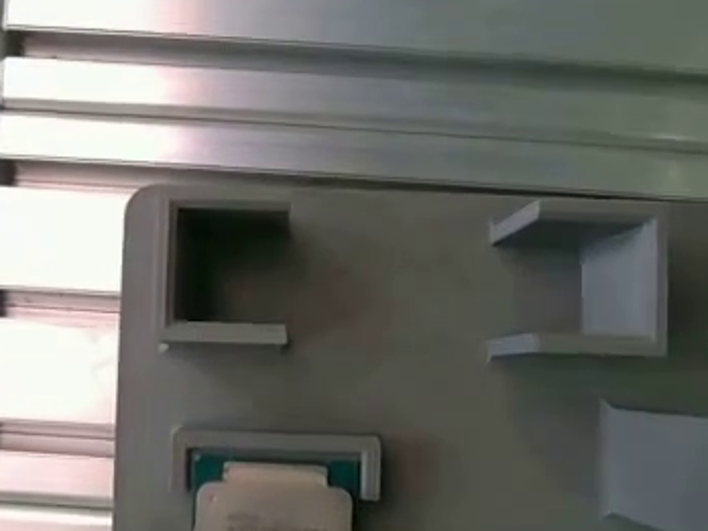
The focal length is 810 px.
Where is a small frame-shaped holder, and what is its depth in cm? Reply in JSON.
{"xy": [593, 253], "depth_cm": 22.7}
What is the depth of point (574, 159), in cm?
24.4
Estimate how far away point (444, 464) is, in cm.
23.3
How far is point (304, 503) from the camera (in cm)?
21.9
